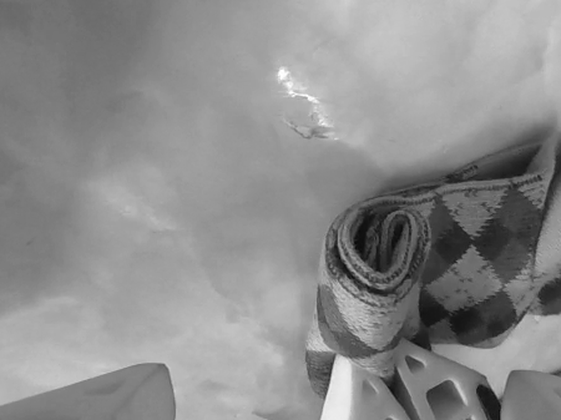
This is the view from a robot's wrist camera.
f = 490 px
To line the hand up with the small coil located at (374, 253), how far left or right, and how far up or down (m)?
right 0.009 meters, up 0.005 meters
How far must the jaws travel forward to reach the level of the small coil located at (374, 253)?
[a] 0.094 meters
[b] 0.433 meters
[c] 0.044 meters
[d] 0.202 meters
c
